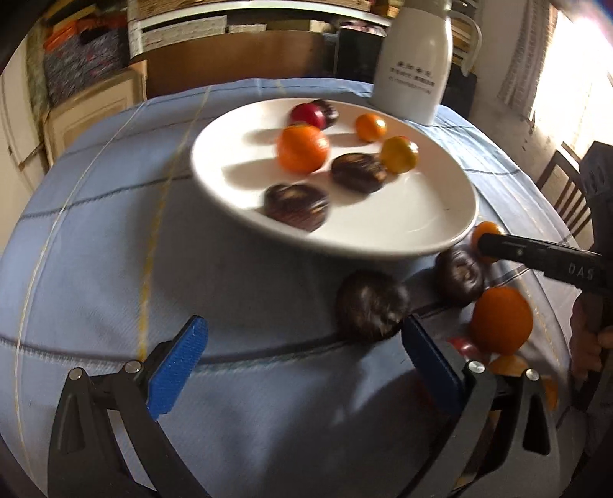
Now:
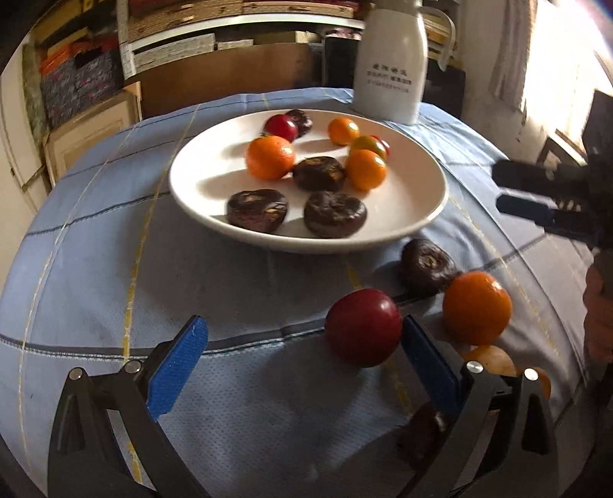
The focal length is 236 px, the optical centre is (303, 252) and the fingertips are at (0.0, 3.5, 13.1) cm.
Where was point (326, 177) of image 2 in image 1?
[369, 177]
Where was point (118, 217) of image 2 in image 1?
[126, 202]
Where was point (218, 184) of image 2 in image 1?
[245, 172]
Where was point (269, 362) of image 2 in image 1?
[305, 376]
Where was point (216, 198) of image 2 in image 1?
[245, 188]
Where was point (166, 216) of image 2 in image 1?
[182, 205]
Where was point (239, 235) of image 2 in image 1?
[275, 234]
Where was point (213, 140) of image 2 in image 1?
[234, 123]
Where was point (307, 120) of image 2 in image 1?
[333, 111]
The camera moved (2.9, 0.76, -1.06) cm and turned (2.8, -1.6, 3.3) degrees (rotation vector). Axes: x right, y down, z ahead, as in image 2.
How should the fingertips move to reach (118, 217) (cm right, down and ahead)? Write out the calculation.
In image 1: (126, 202)
Lens distortion: too large to triangulate
Estimated depth: about 19.1 cm
Right of the camera: about -19.4 cm
Down from the camera: about -3.7 cm
From the fingertips = (right, down, depth) - fingertips = (-19.4, -3.7, 19.1) - (0.0, 3.5, 13.1) = (-19.4, -7.2, 6.0) cm
If I closed now, would that point be between the fingertips? no
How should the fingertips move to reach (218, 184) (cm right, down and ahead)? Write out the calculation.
In image 1: (245, 172)
Lens distortion: small
Without the rotation = (245, 172) rotated by (-2.8, 1.6, -3.3) degrees = (249, 188)
Disparity in x = 249 - 218 = 31 px
Pixels from centre = 249 - 303 = -54 px
Depth = (focal length * move right - pixels from centre * move ahead) / disparity = (236 * 2.9 - (-54) * (-1.06)) / 31 = (684.4 - 57.24) / 31 = 627.16 / 31 = 20.2 cm
Right of the camera: about -7.8 cm
Down from the camera: about -6.3 cm
From the fingertips = (right, down, depth) - fingertips = (-7.8, -6.3, 20.2) - (0.0, 3.5, 13.1) = (-7.8, -9.8, 7.1) cm
If I closed now, would that point be between the fingertips? no
